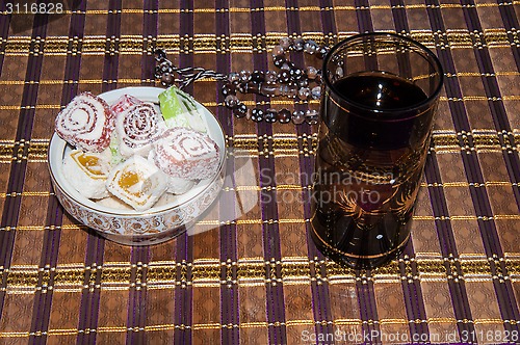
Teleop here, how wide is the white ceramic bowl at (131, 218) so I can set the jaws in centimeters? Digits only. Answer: 10.3
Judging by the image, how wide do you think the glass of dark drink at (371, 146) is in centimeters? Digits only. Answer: 6.5
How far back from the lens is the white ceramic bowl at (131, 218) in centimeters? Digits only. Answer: 60.5
